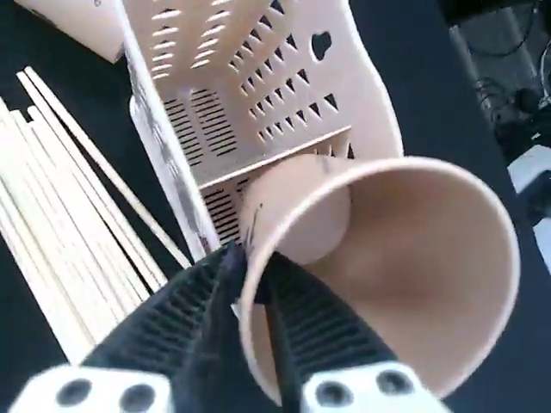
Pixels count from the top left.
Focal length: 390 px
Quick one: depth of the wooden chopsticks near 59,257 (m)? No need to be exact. The wooden chopsticks near 59,257 sits about 0.24 meters away.
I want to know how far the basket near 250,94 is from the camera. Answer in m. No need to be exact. I'd say 0.24 meters.
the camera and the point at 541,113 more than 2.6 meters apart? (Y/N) N.
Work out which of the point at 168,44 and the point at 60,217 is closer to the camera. The nearer one is the point at 168,44.
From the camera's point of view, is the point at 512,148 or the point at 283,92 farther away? It's the point at 512,148.
